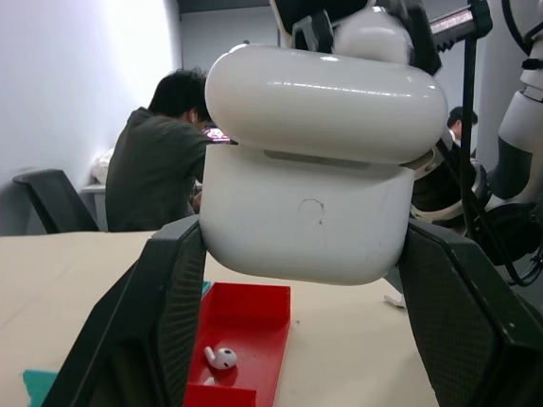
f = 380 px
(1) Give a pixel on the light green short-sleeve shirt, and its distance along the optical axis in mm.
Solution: I can't see the light green short-sleeve shirt here.
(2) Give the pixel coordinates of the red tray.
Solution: [245, 349]
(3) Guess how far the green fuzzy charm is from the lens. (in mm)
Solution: I'd need a view that shows the green fuzzy charm, and this one doesn't.
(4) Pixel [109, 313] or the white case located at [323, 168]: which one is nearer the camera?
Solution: Pixel [109, 313] is nearer.
